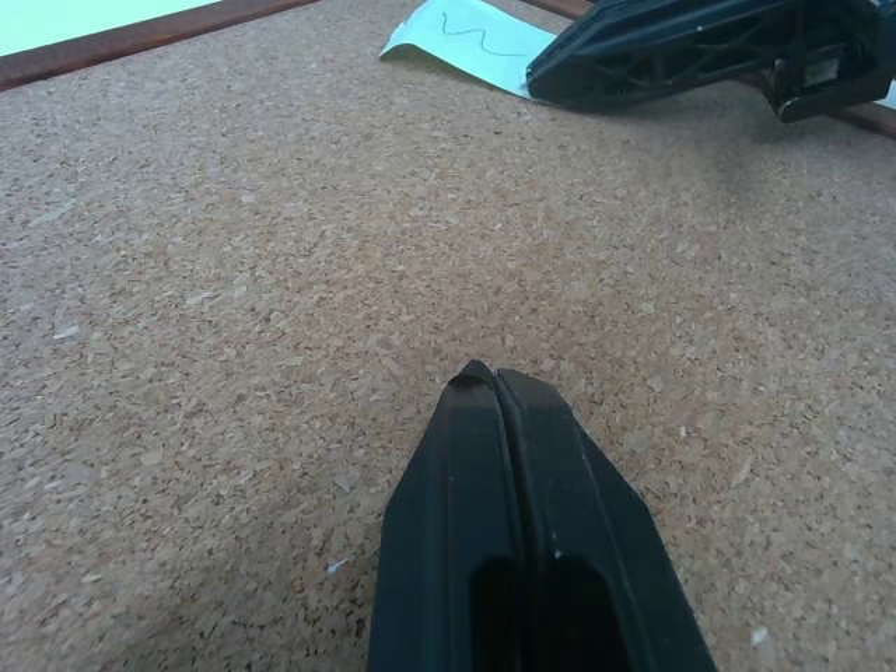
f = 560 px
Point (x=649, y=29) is three centimetres above the table.
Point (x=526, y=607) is three centimetres above the table.
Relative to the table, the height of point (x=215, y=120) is zero centimetres.
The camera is nine centimetres above the table.
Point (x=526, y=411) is two centimetres above the table.
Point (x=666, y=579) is three centimetres above the table.
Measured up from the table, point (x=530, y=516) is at three centimetres.
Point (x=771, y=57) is three centimetres above the table.
